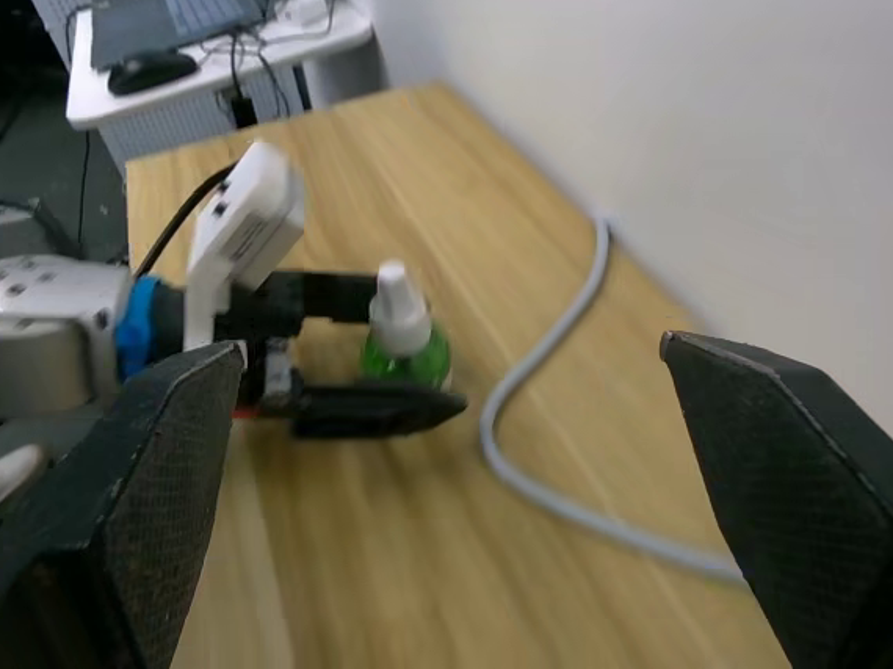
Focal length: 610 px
Determine whether the white cap is narrower than 0.5 inches. no
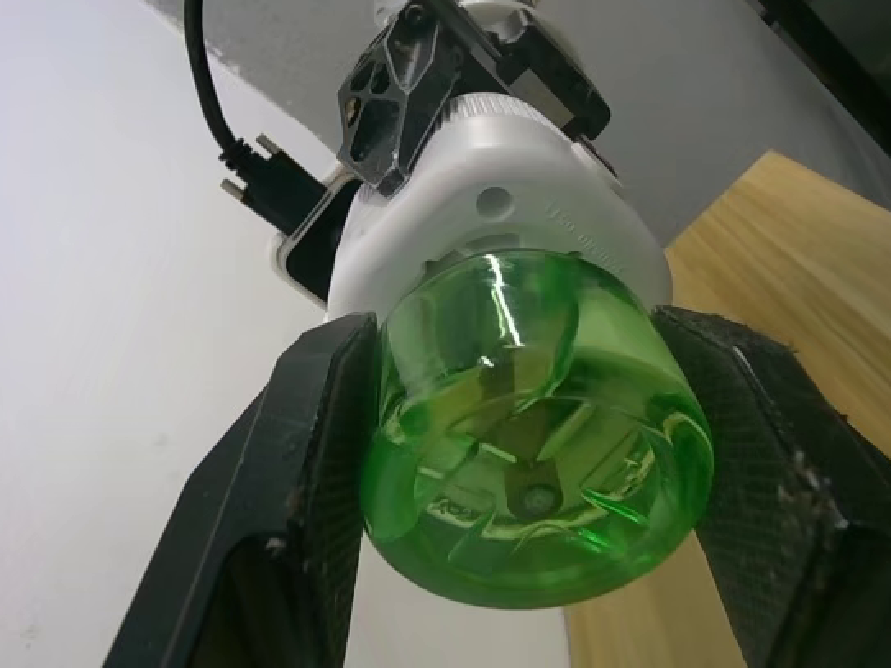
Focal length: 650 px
Determine whether the glossy translucent green bottle is narrower than 0.6 inches. no
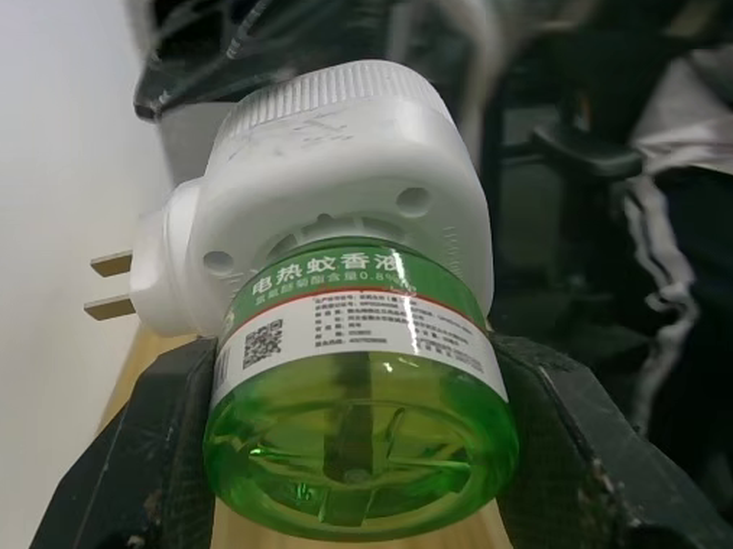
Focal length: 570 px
Determine whether the green liquid bottle is narrower than 0.8 inches. no
